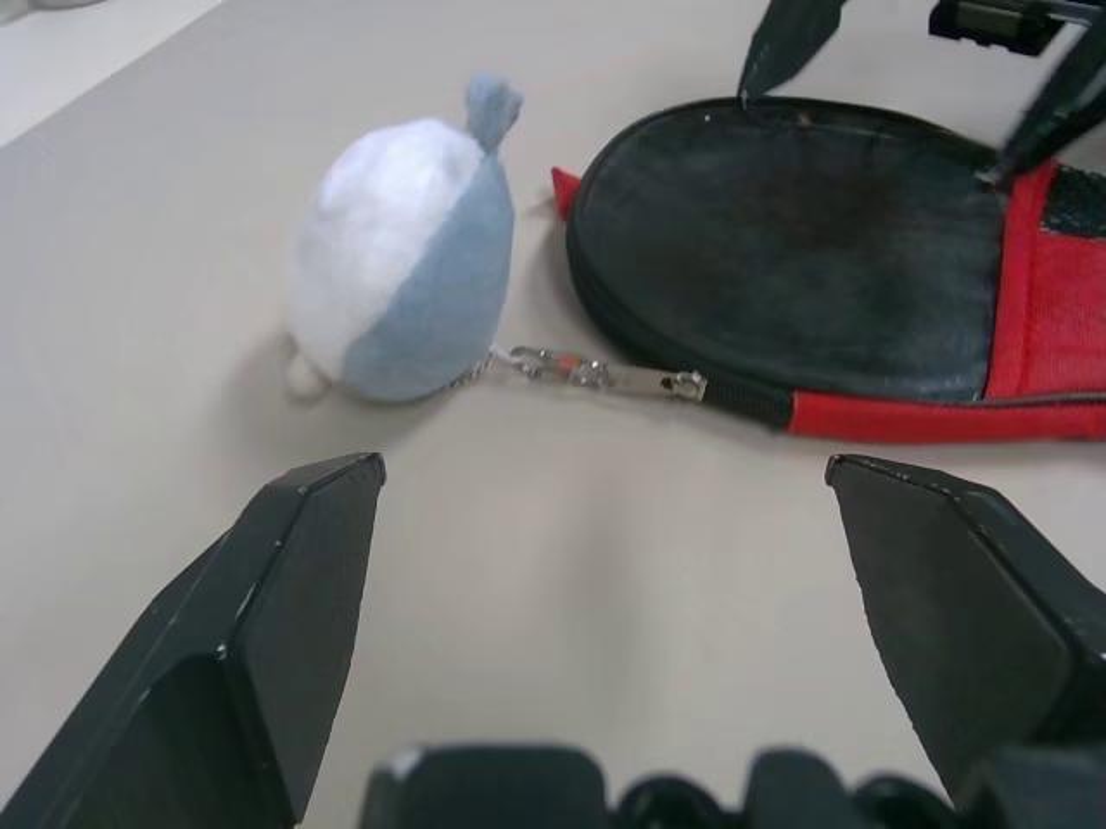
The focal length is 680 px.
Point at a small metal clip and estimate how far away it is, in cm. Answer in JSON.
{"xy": [555, 367], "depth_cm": 22.4}
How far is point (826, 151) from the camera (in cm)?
27.9
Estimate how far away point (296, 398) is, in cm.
21.8
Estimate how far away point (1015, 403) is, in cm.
19.4
